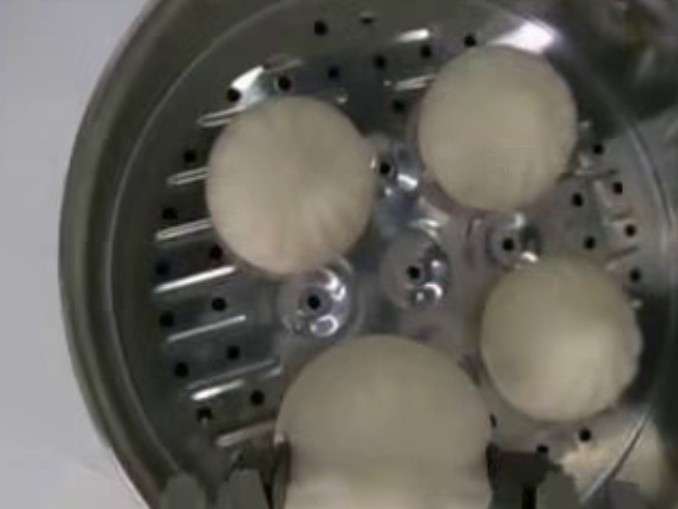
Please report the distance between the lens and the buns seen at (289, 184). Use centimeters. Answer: 30.0
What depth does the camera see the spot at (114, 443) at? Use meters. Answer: 0.246
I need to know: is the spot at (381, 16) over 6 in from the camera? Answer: yes
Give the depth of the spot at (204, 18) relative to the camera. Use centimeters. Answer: 30.2
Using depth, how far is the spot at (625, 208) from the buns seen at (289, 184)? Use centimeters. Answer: 17.5
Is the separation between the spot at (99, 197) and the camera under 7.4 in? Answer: no
